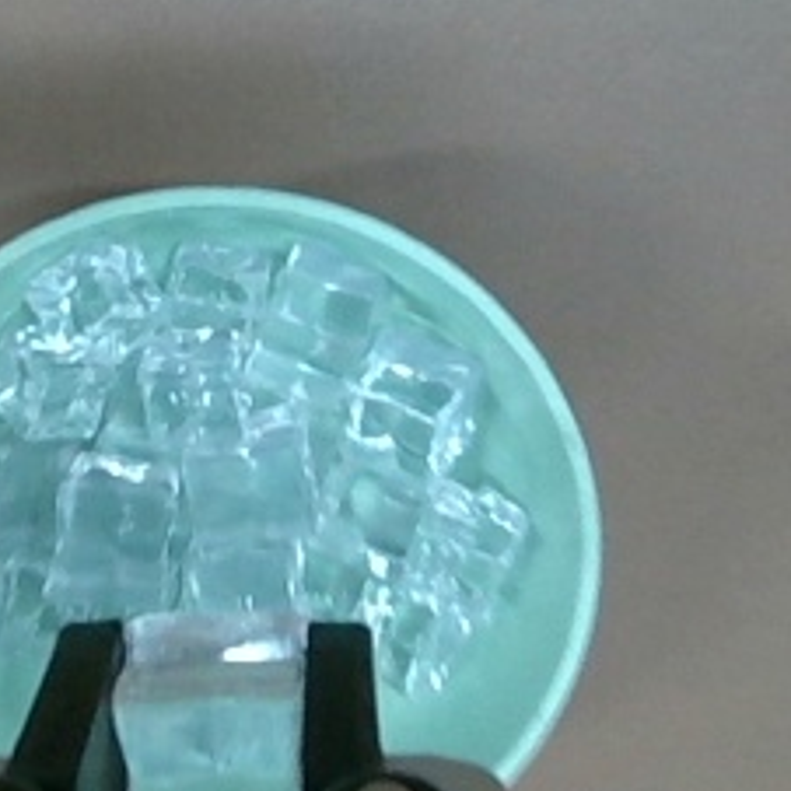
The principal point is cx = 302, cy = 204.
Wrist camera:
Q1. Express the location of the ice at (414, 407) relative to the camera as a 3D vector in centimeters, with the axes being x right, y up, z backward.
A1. 2.1, -3.8, -25.5

